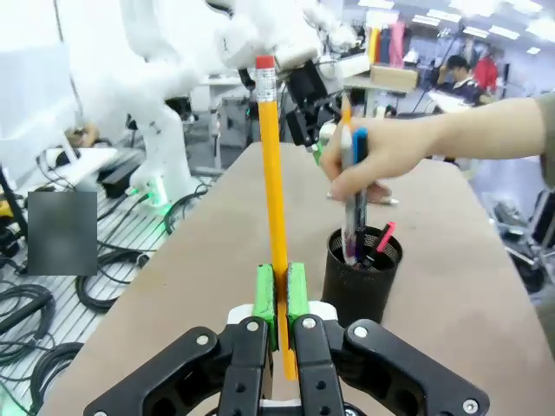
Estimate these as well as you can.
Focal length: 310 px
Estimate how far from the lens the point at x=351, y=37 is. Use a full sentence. Relative to the camera, the point at x=351, y=37 sits at a depth of 2.107 metres.
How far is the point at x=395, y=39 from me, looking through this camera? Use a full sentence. The point at x=395, y=39 has a depth from the camera of 3.159 metres.
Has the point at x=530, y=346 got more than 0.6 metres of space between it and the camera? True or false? False
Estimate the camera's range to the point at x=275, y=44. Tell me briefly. The point at x=275, y=44 sits 0.476 metres from the camera.
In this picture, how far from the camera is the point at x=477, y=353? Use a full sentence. The image puts the point at x=477, y=353 at a depth of 0.298 metres.
